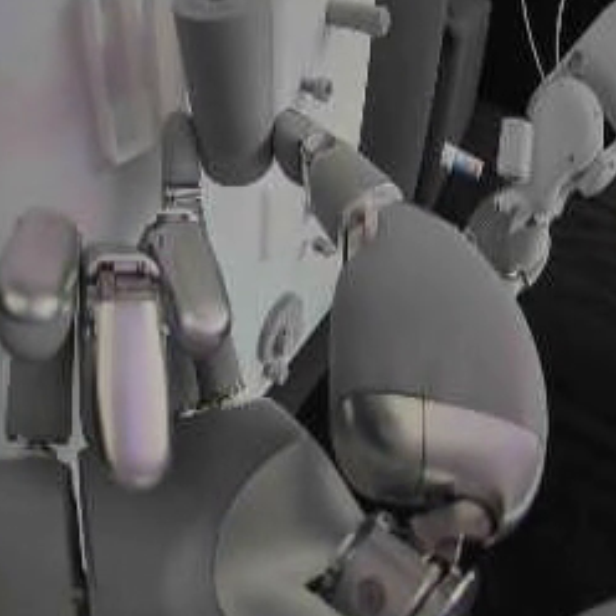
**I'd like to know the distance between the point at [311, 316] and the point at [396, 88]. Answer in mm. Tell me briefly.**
About 257 millimeters apart.

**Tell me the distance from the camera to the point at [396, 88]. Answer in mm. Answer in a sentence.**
I'd say 384 millimeters.

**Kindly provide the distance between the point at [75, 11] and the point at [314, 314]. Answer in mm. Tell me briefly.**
About 349 millimeters apart.

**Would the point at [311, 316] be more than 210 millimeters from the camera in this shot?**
Yes.

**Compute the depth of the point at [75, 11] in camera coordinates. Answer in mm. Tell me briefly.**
Close to 73 millimeters.

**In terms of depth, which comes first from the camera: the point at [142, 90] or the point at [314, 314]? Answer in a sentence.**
It looks like the point at [142, 90] is nearer.

